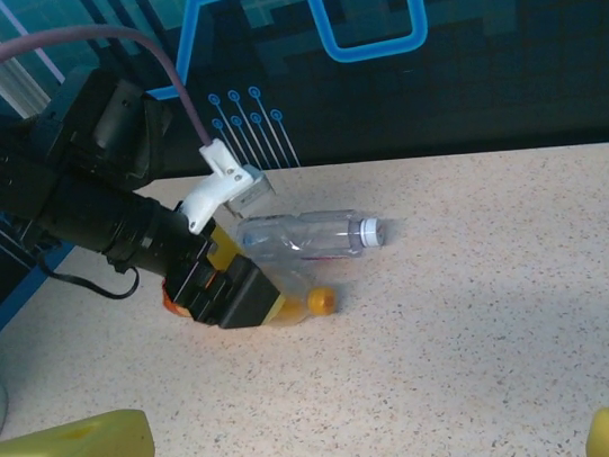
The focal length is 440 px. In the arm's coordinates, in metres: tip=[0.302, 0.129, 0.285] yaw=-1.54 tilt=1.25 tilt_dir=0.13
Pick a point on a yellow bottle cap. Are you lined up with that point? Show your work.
Yellow bottle cap: at (321, 297)
Going straight down, the gripper lands: below the picture
Error right in the picture ≈ -0.112 m
Error up in the picture ≈ 0.245 m
Picture right, in the arm's axes = (cos(yaw), sin(yaw)) = (cos(-1.54), sin(-1.54)) = (0.031, -1.000)
Picture up, in the arm's axes = (-sin(yaw), cos(yaw)) = (1.000, 0.031)
Move = error right × picture right + error up × picture up = -0.112 × (0.031, -1.000) + 0.245 × (1.000, 0.031) = (0.242, 0.120) m
Goal = tip + move = (0.302, 0.129) + (0.242, 0.120) = (0.544, 0.249) m
Distance to move = √(0.242² + 0.120²) = 0.270 m
Lined up (within 0.02 m)? 0.270 ≥ 0.02, so no
